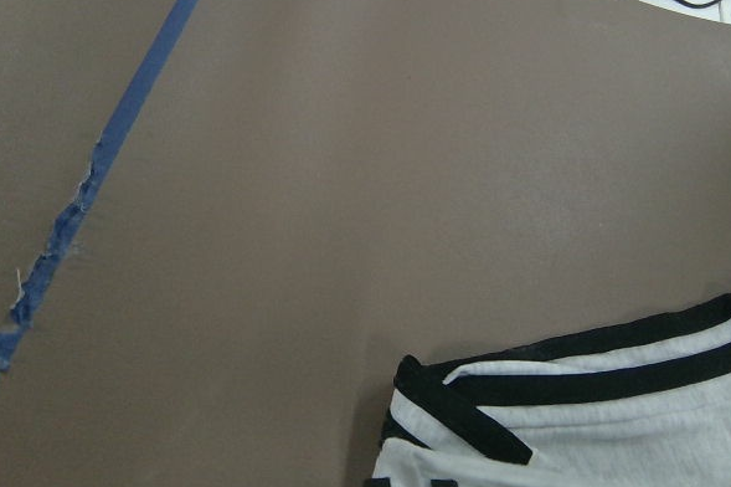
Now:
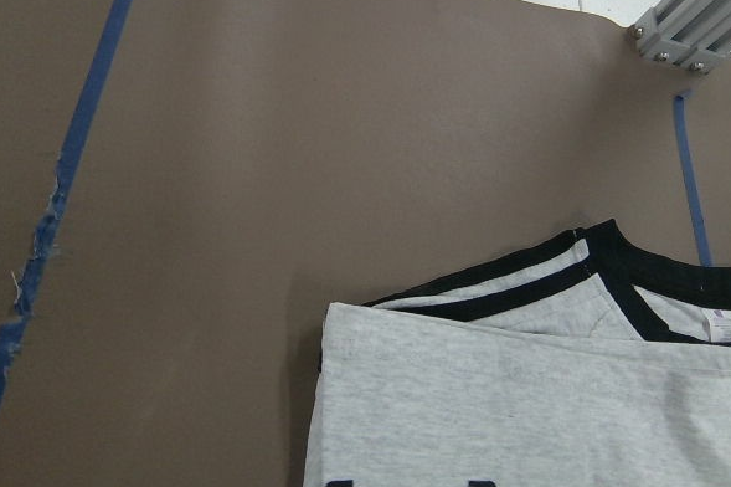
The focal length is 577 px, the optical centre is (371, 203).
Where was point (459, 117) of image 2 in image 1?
[586, 137]
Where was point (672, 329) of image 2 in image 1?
out of view
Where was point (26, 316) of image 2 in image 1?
[24, 326]
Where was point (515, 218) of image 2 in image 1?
[656, 270]
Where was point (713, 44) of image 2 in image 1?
out of view
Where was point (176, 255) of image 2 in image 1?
[217, 271]
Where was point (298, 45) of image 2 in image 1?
[393, 38]
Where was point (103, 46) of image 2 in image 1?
[170, 22]
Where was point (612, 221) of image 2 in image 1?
out of view
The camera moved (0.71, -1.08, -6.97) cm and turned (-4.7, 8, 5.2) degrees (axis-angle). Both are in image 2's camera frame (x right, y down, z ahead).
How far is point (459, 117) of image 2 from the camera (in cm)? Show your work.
Match in image 1: (586, 137)
Lens distortion: small
With the camera's turn undone = (586, 137) rotated by (4.7, -8, -5.2) degrees = (492, 77)
Shift in y = 77 - 117 = -40 px
Pixels from centre = 77 - 203 = -126 px
Depth = (focal length * move down - pixels from centre * move ahead) / shift = (577 * (-1.08) - (-126) * (-6.97)) / (-40) = (-623.16 - 878.22) / (-40) = -1501.38 / (-40) = 37.5 cm
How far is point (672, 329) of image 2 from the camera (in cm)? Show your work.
Match in image 1: out of view, so can't triangulate
Depth by eye: about 35.7 cm
